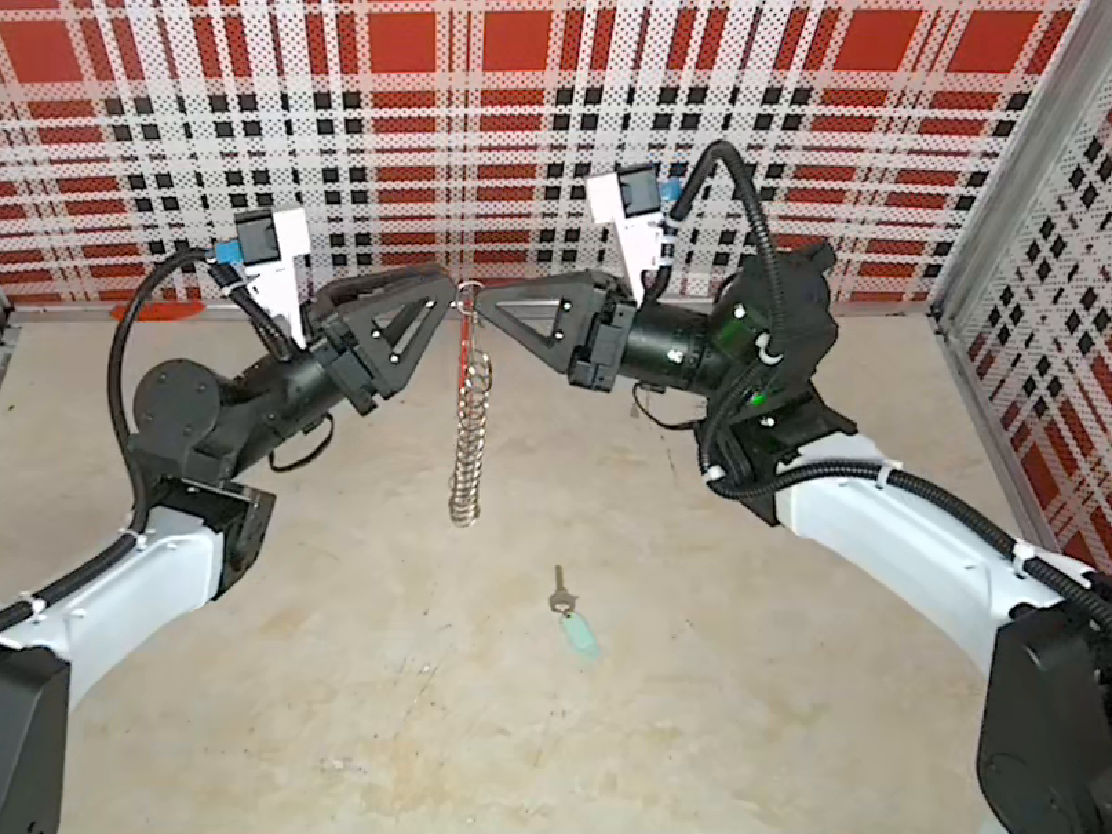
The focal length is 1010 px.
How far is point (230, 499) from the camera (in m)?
0.69
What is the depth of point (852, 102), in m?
1.08
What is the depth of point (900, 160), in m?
1.14
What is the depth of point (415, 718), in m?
0.91
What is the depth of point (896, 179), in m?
1.16
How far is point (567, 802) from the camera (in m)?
0.86
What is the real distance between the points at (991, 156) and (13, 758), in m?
1.13
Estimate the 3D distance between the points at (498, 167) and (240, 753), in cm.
67.7
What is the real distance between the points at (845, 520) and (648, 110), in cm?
62.7
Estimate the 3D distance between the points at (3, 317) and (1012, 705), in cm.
116.8
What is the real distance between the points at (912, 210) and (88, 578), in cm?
103.8
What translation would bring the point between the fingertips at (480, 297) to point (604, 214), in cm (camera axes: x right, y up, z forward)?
8.1, 5.1, -3.8
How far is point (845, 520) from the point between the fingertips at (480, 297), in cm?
27.9
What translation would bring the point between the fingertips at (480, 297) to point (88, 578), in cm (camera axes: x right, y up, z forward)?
-22.4, -17.2, -15.2
